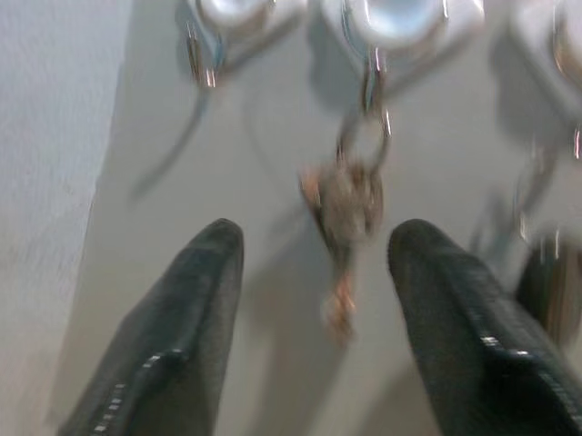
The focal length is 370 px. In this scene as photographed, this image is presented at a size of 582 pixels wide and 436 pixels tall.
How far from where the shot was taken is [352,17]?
0.127 m

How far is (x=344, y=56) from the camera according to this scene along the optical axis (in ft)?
0.424

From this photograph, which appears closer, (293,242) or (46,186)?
(293,242)

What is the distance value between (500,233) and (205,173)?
0.358 ft

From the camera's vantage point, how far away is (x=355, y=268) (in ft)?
0.417

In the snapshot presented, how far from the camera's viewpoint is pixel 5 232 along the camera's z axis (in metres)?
0.200

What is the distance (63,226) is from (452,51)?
0.189m

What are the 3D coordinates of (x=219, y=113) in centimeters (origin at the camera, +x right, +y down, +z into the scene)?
(-2.9, -4.0, 14.8)

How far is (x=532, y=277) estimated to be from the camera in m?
0.110

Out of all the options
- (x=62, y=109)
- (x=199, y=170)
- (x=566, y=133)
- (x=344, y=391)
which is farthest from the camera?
(x=62, y=109)

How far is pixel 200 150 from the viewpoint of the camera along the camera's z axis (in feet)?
0.497

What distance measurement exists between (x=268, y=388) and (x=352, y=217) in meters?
0.075

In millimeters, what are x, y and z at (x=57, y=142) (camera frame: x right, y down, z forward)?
(-118, -36, 185)

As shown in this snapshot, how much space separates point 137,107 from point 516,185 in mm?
153

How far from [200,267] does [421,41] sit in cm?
10.0

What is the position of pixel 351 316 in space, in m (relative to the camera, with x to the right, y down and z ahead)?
(0.021, 0.036, 0.128)

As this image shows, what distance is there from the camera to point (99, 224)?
17.5 centimetres

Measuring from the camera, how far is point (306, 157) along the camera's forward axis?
5.31 inches

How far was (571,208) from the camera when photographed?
0.107 meters

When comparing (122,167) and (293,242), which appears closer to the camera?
(293,242)

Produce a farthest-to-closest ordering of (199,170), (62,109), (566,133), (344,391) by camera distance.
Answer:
(62,109) > (199,170) > (344,391) > (566,133)

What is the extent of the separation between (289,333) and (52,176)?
14.6cm
